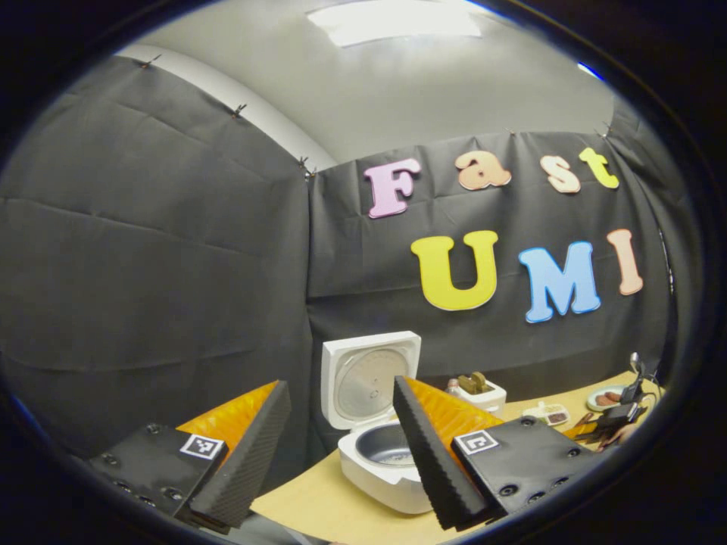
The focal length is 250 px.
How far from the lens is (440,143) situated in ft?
3.639

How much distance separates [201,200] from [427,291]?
3.050ft

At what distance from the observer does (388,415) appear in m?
0.528

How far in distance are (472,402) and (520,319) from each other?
0.419 metres

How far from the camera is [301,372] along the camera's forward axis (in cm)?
104.3

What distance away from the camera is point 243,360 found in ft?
2.407

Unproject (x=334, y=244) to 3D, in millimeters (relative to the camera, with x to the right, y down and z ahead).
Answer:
(-147, -164, 1215)

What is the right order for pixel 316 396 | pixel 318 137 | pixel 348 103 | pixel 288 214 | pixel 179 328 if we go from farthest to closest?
pixel 318 137 → pixel 348 103 → pixel 288 214 → pixel 316 396 → pixel 179 328

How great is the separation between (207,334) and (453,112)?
296.9cm

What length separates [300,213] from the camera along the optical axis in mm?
1289

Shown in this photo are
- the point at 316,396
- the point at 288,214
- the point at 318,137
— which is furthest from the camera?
the point at 318,137

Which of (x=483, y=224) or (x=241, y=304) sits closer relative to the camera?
(x=241, y=304)

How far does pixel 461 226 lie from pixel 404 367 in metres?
0.708

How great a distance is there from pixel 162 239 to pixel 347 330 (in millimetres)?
847

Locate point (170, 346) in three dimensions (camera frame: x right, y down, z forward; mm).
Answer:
(-519, 232, 476)

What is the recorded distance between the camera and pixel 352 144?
110.34 inches

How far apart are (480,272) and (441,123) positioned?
234.7 centimetres

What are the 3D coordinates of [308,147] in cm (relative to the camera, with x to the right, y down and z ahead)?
(-65.7, -181.4, 263.7)

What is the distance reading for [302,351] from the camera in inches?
43.05

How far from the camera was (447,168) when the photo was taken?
3.463ft

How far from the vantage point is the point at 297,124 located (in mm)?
2400

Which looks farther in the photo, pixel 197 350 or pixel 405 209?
pixel 405 209

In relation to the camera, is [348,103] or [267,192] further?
[348,103]
